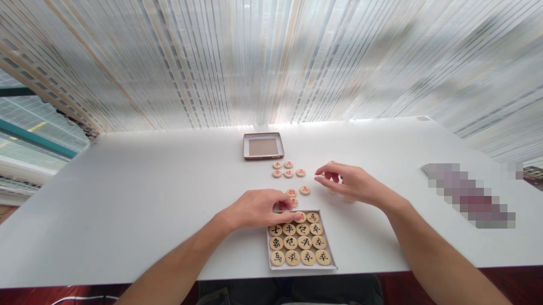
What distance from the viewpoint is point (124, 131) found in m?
0.532

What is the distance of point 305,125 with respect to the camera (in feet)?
1.881

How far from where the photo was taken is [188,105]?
437 mm

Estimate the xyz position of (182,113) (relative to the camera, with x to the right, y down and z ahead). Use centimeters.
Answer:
(-29.9, -17.3, 47.3)

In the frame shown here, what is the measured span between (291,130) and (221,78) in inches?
12.80

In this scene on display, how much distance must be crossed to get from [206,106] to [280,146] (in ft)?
0.926

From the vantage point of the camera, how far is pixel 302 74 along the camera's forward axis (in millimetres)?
377

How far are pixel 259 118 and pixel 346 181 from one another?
0.373m

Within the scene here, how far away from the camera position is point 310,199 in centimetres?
36.6

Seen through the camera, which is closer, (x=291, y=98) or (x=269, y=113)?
(x=291, y=98)

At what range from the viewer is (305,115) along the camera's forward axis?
0.541 meters

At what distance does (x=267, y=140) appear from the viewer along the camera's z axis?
49.6 centimetres

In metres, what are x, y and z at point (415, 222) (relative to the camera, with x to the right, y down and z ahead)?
(0.225, 0.144, 0.259)

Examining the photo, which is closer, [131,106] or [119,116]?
[131,106]

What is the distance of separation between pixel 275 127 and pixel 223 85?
258 mm

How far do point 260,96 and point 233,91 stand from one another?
8.0 cm

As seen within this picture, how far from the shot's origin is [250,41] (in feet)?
0.944

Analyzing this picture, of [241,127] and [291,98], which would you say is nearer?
[291,98]

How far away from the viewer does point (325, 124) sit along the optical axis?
0.580 metres

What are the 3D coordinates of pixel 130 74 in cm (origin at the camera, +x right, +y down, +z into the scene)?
(-34.8, -25.4, 33.4)

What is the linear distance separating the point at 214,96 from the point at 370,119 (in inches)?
22.37
